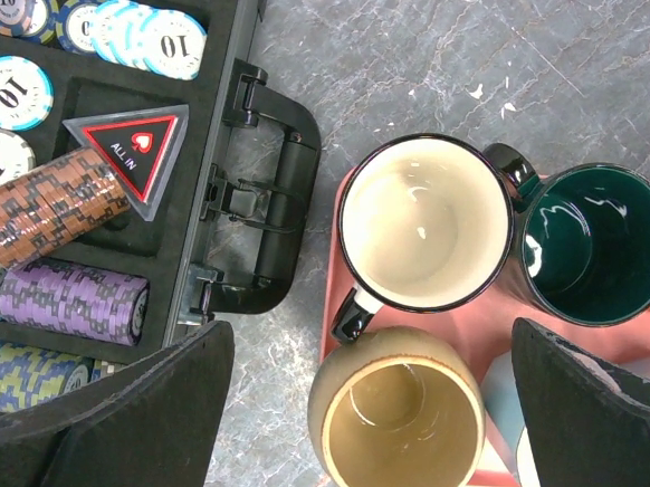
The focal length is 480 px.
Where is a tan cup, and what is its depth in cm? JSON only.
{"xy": [397, 404], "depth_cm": 32.6}
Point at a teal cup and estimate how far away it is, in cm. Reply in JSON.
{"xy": [590, 261], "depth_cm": 33.2}
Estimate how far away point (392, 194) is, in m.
0.31
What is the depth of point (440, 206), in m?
0.32
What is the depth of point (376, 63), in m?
0.33
